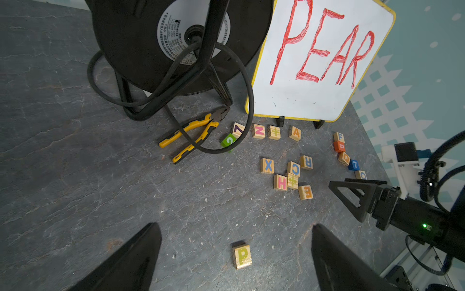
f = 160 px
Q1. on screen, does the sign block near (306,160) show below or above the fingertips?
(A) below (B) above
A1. B

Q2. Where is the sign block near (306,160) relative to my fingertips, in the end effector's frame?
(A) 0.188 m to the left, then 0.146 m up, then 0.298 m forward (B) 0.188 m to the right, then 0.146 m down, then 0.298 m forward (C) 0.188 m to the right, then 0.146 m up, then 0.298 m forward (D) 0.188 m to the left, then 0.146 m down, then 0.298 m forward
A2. B

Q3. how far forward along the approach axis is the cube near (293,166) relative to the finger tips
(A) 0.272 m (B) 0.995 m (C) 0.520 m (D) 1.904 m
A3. A

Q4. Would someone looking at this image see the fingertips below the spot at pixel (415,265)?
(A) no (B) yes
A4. A

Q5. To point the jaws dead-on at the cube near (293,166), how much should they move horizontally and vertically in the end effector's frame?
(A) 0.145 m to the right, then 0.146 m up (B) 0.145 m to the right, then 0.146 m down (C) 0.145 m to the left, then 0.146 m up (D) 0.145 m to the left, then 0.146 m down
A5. B

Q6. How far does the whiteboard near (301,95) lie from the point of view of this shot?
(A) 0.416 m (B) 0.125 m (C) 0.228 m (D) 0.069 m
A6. A

